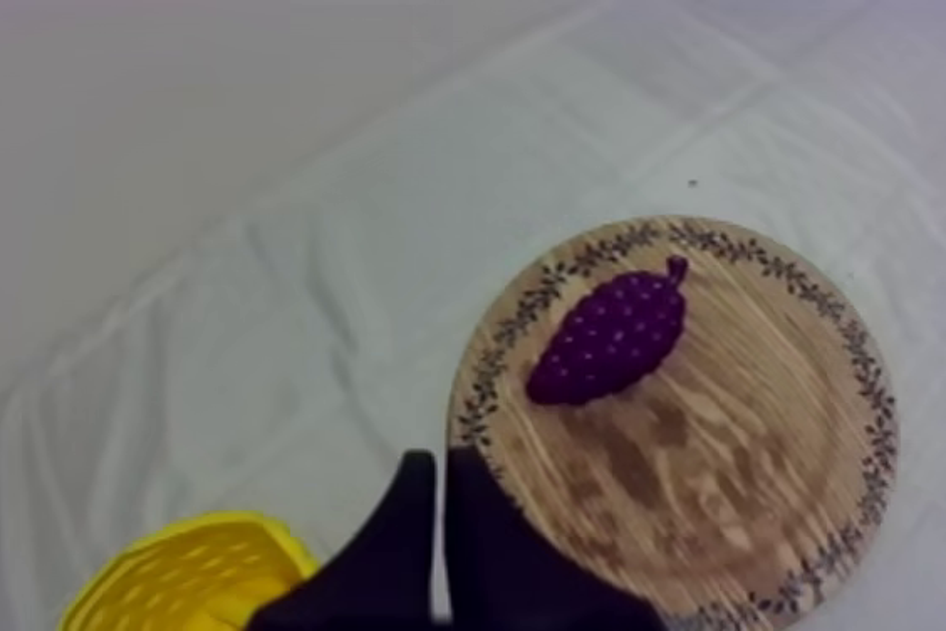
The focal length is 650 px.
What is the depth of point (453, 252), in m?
0.541
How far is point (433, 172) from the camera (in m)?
0.589
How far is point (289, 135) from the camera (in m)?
0.610
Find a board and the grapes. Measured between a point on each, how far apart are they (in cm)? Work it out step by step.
Board: at (735, 487), depth ≈ 39.0 cm
Grapes: at (611, 336), depth ≈ 42.6 cm
Offset in the image plane ≈ 13.1 cm
Depth offset = 42.6 − 39.0 = 3.6 cm
Distance = √(offset in the image plane² + depth offset²) = √(13.1² + 3.6²) = 13.6 cm
